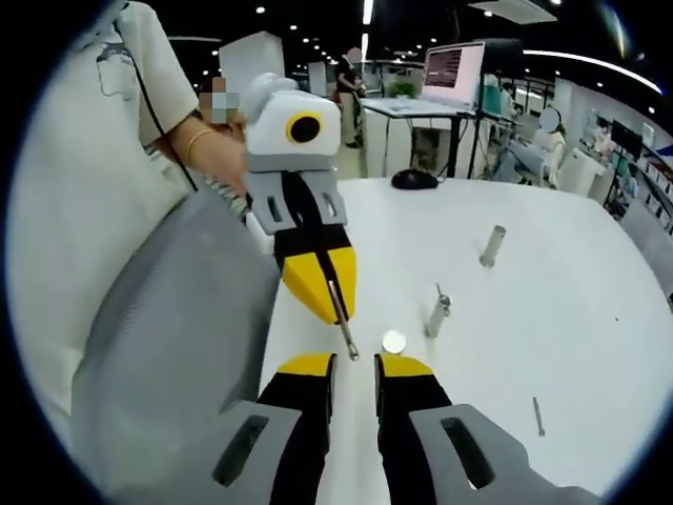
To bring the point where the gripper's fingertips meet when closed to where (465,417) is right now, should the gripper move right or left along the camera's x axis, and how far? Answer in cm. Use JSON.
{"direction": "right", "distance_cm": 3.1}

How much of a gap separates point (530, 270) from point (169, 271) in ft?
1.614

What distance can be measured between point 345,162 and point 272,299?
117.65 inches

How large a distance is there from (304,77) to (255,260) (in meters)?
6.048

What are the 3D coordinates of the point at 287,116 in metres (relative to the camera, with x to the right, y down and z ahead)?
(-0.041, -0.096, 0.128)

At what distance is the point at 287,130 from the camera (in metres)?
0.136

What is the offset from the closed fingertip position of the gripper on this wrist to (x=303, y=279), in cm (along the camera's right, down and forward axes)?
(-3.0, -4.8, 0.3)

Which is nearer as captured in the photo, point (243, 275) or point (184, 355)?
point (184, 355)

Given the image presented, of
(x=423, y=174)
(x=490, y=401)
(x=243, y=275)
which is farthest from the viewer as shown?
(x=423, y=174)

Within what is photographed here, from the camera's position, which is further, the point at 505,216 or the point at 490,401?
the point at 505,216

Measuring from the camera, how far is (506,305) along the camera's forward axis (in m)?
0.237

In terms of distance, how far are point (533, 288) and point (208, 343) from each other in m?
0.440

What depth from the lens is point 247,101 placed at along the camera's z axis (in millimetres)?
132

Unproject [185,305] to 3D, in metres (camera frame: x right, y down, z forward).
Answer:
(-0.170, 0.052, 0.185)

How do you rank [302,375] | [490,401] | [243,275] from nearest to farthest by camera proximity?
[302,375] → [490,401] → [243,275]

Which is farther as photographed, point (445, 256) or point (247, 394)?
point (445, 256)

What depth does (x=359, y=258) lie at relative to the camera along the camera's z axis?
32.5cm

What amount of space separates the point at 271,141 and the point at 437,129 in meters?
2.430

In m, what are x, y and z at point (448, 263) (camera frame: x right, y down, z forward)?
(0.147, 0.010, 0.303)

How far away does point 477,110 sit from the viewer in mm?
1268

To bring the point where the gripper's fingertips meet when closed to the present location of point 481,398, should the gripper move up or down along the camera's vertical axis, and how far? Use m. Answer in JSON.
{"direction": "down", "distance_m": 0.082}

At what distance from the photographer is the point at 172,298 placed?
0.175 meters

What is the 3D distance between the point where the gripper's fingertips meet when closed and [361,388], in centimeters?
9.4

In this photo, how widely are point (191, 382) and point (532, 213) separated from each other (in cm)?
69.5

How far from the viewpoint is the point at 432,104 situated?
556 millimetres

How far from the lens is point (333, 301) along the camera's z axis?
0.429 ft

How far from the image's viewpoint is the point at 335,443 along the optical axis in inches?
5.90
